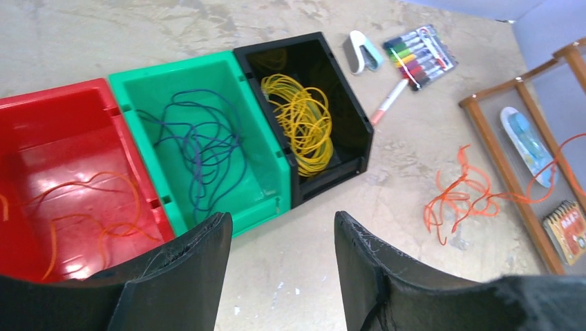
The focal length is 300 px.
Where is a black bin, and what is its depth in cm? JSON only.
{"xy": [298, 56], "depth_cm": 38.0}
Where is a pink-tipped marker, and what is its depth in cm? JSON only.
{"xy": [401, 85], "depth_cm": 49.0}
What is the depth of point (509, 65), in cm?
64.2
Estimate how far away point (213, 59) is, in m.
0.301
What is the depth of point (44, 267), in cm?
26.5
